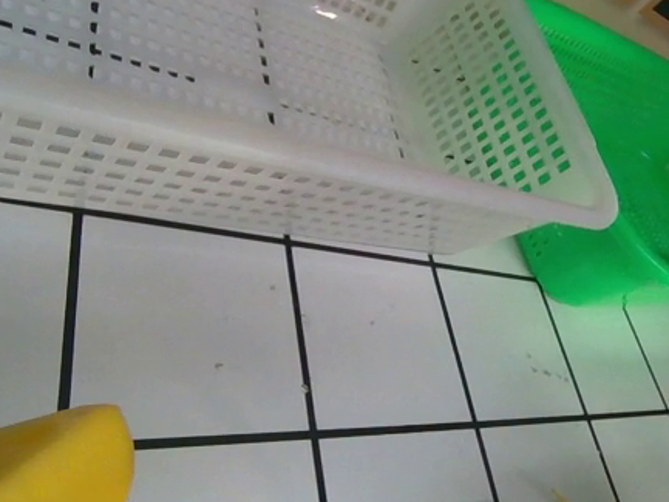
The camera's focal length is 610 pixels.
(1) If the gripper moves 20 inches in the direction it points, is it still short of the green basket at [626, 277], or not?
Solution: No.
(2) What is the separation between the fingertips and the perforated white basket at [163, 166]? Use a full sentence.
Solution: The perforated white basket at [163, 166] lies roughly 16.8 centimetres from the fingertips.
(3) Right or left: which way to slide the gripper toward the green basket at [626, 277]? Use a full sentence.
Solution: Relative to the end effector, the green basket at [626, 277] falls on the right.
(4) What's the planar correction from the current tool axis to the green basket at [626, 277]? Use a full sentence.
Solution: The sideways and vertical offset from the gripper's axis to the green basket at [626, 277] is 12.5 centimetres right and 13.2 centimetres down.
